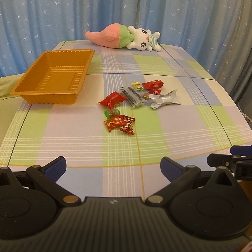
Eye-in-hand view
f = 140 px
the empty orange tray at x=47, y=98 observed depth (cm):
34
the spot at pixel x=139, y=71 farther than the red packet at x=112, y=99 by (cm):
16
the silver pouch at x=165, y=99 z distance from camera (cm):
41
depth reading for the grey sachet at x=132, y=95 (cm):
40
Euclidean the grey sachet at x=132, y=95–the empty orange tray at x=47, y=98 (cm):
24
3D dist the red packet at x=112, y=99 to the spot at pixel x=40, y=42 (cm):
83
